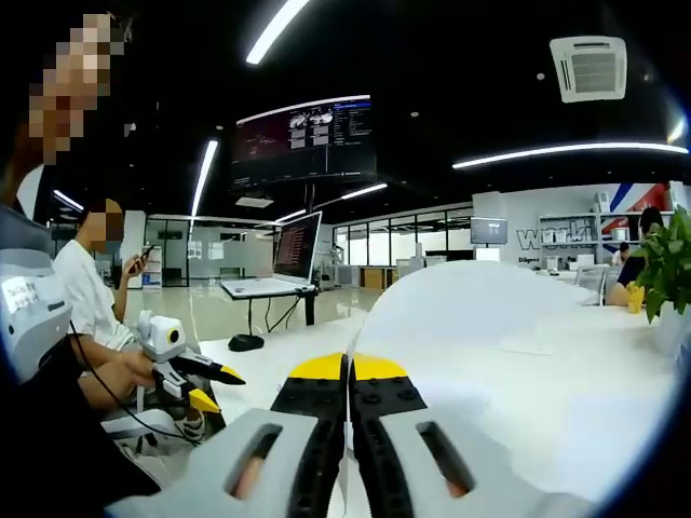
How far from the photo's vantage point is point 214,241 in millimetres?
5614

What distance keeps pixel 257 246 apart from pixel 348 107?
5906 millimetres

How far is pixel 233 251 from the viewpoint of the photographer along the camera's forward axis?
581.0 cm

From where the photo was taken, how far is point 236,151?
2.668 ft

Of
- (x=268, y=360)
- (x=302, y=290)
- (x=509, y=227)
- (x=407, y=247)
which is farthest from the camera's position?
(x=407, y=247)

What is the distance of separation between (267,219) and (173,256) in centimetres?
307.5

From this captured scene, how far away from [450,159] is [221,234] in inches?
230.99

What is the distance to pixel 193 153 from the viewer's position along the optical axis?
2797mm

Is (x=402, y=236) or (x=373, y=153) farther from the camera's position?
(x=402, y=236)

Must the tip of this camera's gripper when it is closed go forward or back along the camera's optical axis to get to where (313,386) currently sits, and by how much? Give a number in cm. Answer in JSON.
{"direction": "back", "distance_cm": 4.8}

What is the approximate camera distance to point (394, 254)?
571.0 centimetres

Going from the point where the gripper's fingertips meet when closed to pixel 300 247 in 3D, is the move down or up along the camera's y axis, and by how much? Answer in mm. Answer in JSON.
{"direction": "up", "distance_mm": 84}

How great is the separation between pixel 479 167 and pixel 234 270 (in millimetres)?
6471

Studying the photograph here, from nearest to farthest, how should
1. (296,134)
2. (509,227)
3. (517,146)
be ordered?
1. (296,134)
2. (517,146)
3. (509,227)

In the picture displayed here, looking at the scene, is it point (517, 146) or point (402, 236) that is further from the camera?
point (402, 236)

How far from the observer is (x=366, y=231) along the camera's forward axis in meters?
5.815

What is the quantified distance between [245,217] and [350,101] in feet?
19.308

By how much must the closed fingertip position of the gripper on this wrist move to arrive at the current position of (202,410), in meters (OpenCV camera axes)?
(-0.217, 0.166, 0.091)

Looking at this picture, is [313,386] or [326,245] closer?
[313,386]

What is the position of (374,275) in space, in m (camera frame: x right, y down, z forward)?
(0.720, 0.516, 5.897)

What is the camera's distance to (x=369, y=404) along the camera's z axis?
67 mm

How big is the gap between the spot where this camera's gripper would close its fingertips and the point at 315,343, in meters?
0.521

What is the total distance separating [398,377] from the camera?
3.22 inches

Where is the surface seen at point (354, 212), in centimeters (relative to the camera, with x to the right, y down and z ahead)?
(20.5, -110.3, 563.9)

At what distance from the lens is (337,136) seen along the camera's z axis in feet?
2.391

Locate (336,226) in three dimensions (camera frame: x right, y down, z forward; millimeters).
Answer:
(-270, -793, 5998)

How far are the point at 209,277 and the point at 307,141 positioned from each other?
20.144 feet
